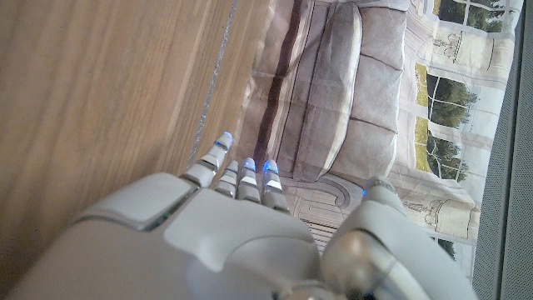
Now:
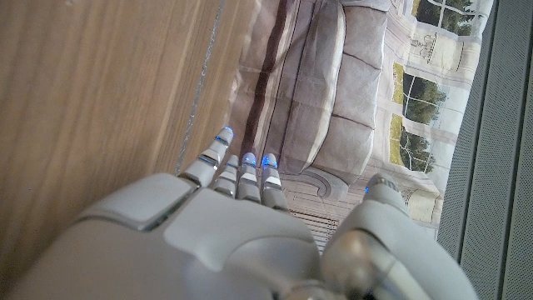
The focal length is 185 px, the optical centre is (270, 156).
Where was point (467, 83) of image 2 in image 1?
[501, 82]
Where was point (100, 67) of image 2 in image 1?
[97, 42]
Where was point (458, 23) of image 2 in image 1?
[486, 20]
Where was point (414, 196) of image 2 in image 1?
[445, 207]
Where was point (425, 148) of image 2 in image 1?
[455, 154]
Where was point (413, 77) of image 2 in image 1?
[437, 78]
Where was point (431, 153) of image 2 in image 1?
[463, 160]
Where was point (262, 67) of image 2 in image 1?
[276, 72]
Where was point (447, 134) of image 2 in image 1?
[481, 138]
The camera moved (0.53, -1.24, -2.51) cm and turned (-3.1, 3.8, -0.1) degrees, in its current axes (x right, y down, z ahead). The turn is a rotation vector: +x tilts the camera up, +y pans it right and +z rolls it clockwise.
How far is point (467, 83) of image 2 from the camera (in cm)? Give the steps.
Same point in image 1: (501, 82)
Lens distortion: small, but non-square pixels can throw off triangulation
Depth ≈ 67.2 cm
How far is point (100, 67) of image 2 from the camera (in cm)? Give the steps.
Same point in image 1: (97, 42)
Lens distortion: small, but non-square pixels can throw off triangulation
Depth ≈ 12.3 cm
